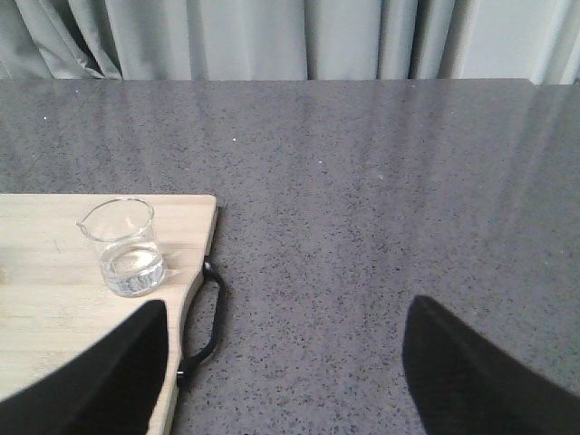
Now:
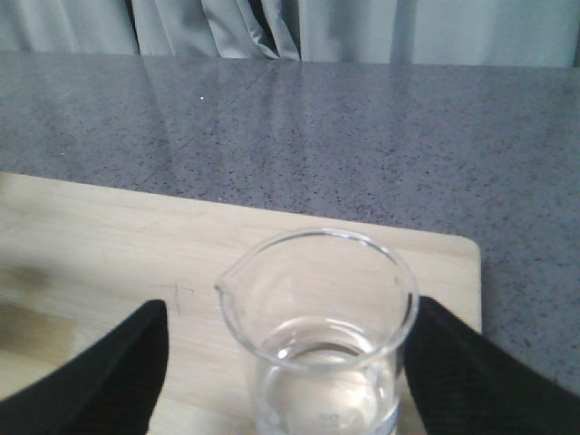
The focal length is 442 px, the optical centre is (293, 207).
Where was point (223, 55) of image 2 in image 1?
[56, 76]
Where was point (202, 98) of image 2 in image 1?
[45, 118]
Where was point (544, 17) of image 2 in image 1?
[282, 49]
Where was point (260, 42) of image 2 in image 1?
[87, 66]
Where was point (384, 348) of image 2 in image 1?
[145, 235]
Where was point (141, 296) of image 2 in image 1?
[35, 248]
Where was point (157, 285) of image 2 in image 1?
[43, 241]
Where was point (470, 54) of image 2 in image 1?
[243, 73]
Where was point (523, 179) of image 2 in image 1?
[255, 160]
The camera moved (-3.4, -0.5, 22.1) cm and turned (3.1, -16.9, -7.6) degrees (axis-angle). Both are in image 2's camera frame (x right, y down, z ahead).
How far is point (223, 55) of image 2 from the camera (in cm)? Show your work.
Same point in image 1: (56, 76)
Lens distortion: small
With the camera's turn undone = (56, 76) rotated by (-3.1, 16.9, 7.6) degrees = (222, 94)
Shift in y = 94 - 55 = 39 px
Pixels from centre = 94 - 207 = -113 px
Depth = (focal length * move down - pixels from centre * move ahead) / shift = (442 * (-0.5) - (-113) * 22.1) / 39 = (-221 - (-2497.3)) / 39 = 2276.3 / 39 = 58.4 cm
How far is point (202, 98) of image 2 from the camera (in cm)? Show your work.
Same point in image 1: (45, 118)
Lens distortion: small
With the camera's turn undone = (45, 118) rotated by (-3.1, 16.9, 7.6) degrees = (207, 130)
Shift in y = 130 - 98 = 32 px
Pixels from centre = 130 - 207 = -77 px
Depth = (focal length * move down - pixels from centre * move ahead) / shift = (442 * (-0.5) - (-77) * 22.1) / 32 = (-221 - (-1701.7)) / 32 = 1480.7 / 32 = 46.3 cm
